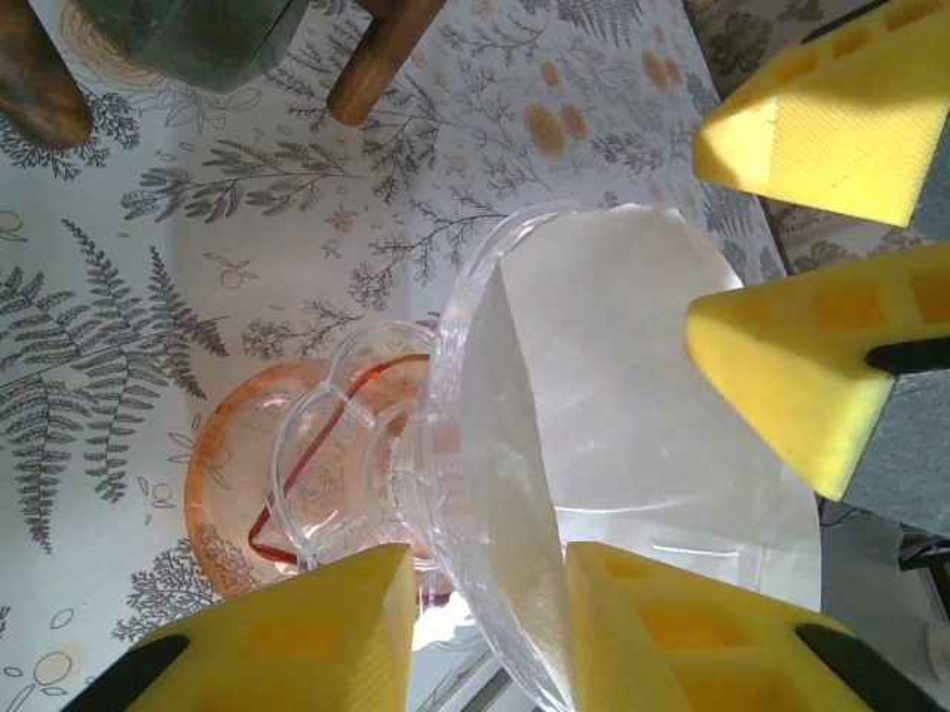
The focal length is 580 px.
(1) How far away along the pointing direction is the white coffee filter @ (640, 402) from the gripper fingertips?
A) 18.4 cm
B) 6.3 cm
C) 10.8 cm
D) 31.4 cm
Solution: B)
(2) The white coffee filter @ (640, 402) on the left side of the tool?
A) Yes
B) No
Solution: B)
